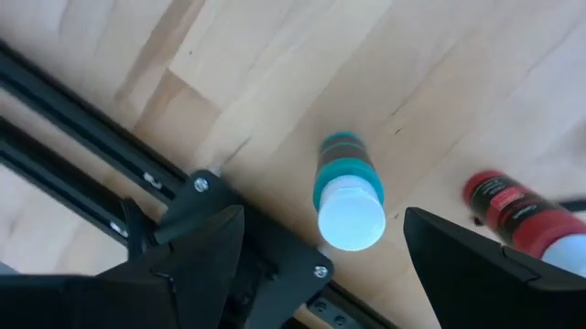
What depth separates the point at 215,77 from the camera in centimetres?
20.3

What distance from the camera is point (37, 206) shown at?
9.81 inches

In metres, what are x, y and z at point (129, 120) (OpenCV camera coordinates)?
(-0.124, -0.035, 0.220)

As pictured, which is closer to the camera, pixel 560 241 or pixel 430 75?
pixel 560 241

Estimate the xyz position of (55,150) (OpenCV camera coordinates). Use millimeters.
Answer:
(-190, -14, 231)

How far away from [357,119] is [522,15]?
11.2 centimetres

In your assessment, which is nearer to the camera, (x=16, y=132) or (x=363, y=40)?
(x=363, y=40)

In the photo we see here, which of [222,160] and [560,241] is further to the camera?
[222,160]

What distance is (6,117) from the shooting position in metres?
0.226

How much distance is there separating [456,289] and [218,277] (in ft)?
0.209

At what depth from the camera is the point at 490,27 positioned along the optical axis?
7.00 inches

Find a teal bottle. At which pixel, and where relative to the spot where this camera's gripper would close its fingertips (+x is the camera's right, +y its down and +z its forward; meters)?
[347,191], offset (0.011, -0.009, 0.009)

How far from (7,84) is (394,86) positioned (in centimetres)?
26.3

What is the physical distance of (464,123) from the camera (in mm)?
197

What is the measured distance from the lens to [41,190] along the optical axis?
245 mm

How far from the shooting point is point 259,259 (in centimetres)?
20.5

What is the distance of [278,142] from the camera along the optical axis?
0.214 m

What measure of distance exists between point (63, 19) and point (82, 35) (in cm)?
1.5
